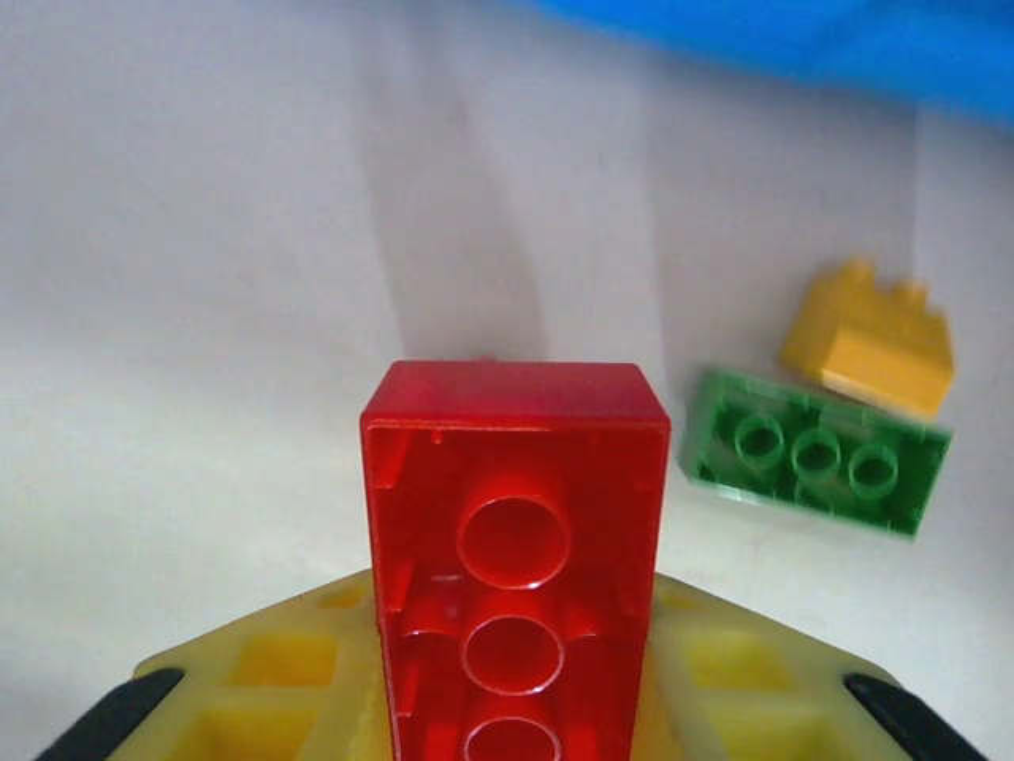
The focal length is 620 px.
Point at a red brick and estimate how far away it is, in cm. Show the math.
Pixel: (517, 523)
Opposite edges: (373, 561), (655, 561)
Size in the image = 655 - 373 = 282 px
Physical size ≈ 3.1 cm
Distance from the camera = focal length × physical size / size in the image = 620 × 3.1 / 282 = 6.8 cm
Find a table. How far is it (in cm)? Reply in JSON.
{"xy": [192, 317], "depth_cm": 19.8}
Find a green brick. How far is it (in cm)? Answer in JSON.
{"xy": [816, 452], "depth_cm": 17.2}
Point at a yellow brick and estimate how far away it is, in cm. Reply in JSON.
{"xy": [872, 341], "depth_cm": 15.5}
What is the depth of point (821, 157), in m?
0.179
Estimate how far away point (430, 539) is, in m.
0.069
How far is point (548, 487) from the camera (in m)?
0.065
